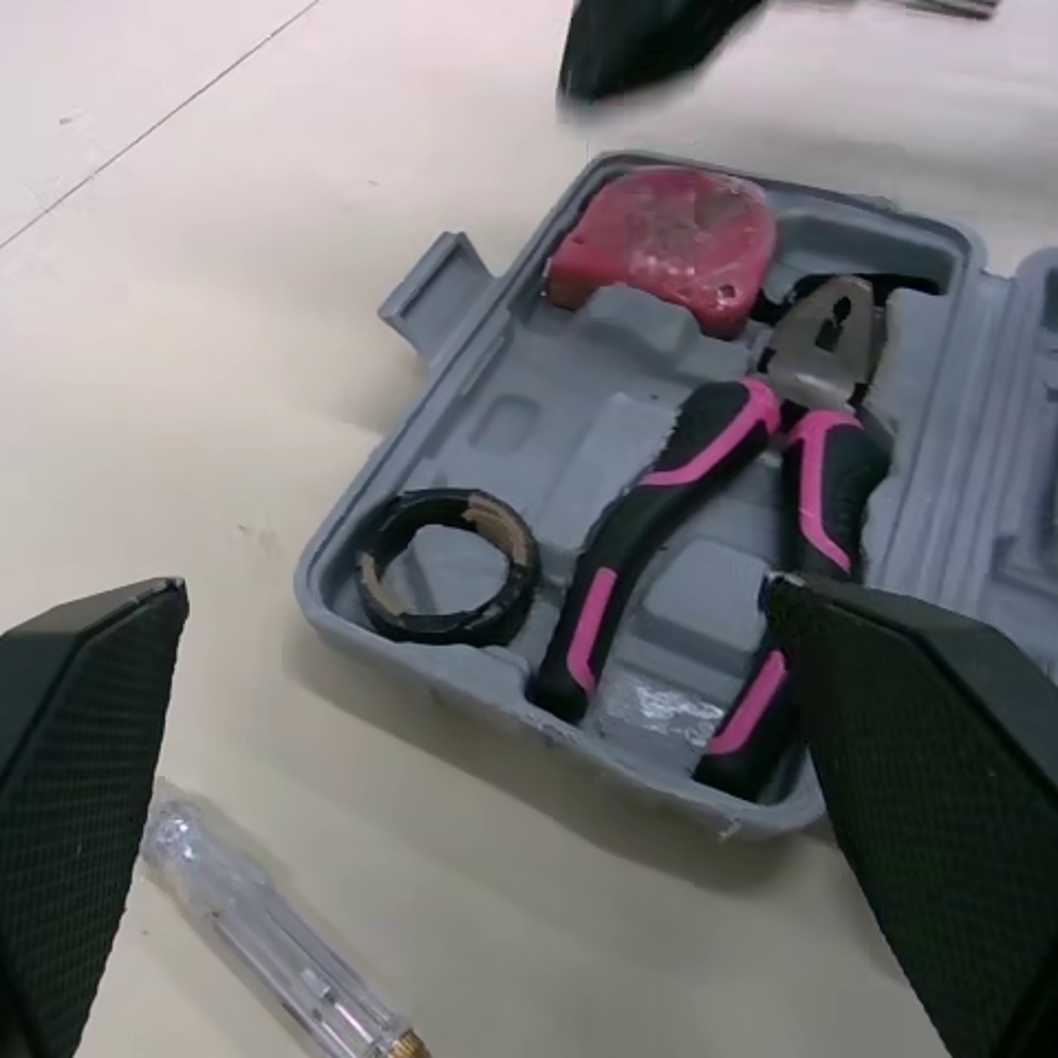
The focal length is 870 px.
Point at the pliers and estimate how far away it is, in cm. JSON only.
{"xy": [821, 358], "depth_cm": 23.2}
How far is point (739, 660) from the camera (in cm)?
18.7
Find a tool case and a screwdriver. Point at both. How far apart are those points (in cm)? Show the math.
Tool case: at (547, 406), depth ≈ 23.7 cm
Screwdriver: at (208, 876), depth ≈ 17.1 cm
Difference in the image plane ≈ 12.9 cm
Depth difference = 23.7 - 17.1 = 6.6 cm
Straight-line distance = sqrt(difference in the image plane^2 + depth difference^2) = sqrt(12.9^2 + 6.6^2) = 14.5 cm
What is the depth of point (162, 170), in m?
0.35
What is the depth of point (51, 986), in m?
0.07
